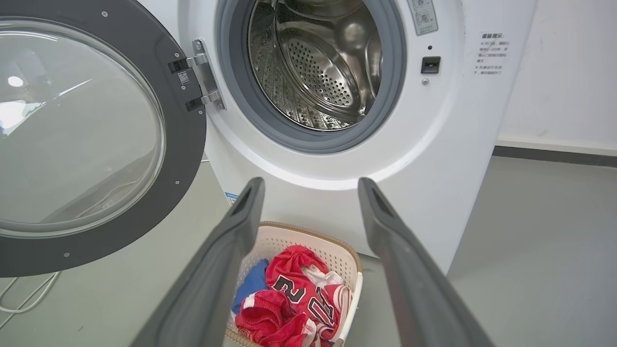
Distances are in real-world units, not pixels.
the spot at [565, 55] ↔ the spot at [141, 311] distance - 55 in
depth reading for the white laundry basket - 22 in
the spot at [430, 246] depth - 19 in
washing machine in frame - yes
